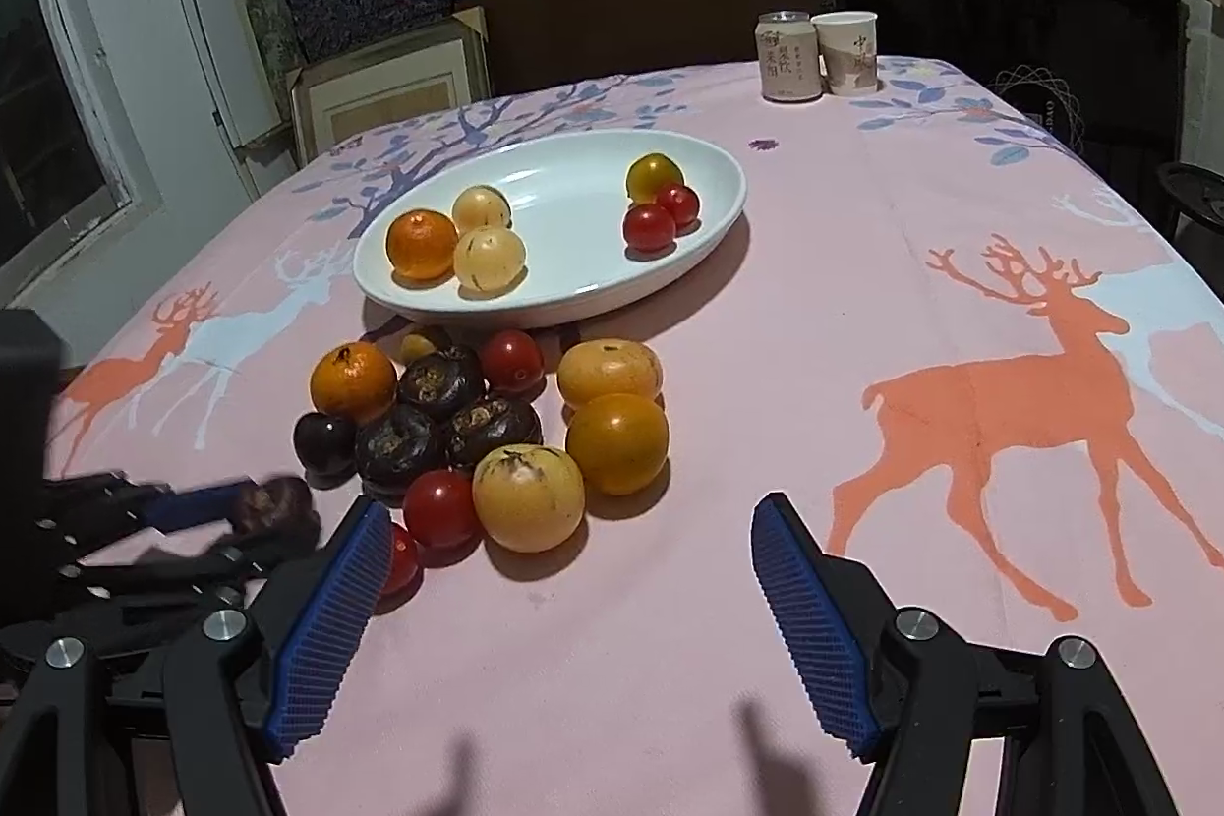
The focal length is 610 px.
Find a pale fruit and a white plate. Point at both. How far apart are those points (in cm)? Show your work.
Pale fruit: pixel (529, 495), depth ≈ 19.3 cm
White plate: pixel (561, 184), depth ≈ 46.4 cm
Gap across the image ≈ 17.6 cm
Depth gap = 46.4 − 19.3 = 27.1 cm
Distance = √(gap across the image² + depth gap²) = √(17.6² + 27.1²) = 32.3 cm
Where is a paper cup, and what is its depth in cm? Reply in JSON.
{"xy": [845, 33], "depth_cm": 50.5}
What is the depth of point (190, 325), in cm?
43.1
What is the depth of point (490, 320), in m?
0.29
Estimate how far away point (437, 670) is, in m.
0.18
